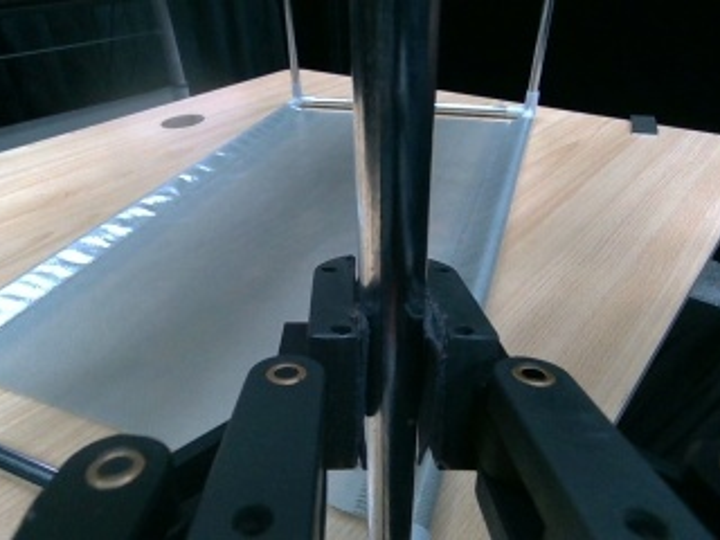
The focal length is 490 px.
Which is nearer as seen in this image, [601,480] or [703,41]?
[601,480]

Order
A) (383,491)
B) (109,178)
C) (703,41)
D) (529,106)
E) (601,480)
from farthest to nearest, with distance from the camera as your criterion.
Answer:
(703,41)
(529,106)
(109,178)
(383,491)
(601,480)

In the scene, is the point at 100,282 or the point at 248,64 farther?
the point at 248,64

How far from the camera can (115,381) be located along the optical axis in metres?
0.227

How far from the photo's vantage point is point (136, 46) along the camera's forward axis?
1742mm

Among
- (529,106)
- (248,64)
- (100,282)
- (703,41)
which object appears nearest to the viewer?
(100,282)

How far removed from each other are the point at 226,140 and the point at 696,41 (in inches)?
38.67

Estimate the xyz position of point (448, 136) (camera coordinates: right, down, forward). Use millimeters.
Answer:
(85, -130, 479)

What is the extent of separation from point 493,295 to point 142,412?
187 mm

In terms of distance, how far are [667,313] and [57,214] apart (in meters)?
0.418

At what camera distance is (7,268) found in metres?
0.312

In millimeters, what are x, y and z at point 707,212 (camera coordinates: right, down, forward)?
(233, -39, 339)

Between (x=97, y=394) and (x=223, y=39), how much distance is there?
223.0cm

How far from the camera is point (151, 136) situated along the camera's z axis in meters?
0.518

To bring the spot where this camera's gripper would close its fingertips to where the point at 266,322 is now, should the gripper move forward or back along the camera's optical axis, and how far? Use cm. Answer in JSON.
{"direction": "forward", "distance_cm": 14.5}

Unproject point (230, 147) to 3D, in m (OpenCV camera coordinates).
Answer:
(-0.130, -0.123, 0.481)

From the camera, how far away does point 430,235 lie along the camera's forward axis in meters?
0.328

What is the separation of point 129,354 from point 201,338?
3.6 centimetres

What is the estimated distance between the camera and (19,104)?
159.6 cm

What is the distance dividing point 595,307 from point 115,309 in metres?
0.263

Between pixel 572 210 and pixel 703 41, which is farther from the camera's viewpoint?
pixel 703 41

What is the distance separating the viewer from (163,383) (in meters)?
0.225

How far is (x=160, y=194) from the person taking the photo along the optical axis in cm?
39.5

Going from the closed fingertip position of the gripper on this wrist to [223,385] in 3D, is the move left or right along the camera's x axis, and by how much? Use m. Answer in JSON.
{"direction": "left", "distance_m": 0.067}

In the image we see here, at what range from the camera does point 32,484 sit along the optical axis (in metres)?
0.183

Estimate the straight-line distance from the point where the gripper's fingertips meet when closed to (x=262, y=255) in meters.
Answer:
0.212

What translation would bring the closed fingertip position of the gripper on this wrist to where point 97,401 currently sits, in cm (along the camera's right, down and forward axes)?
(-12.4, 5.3, 10.3)
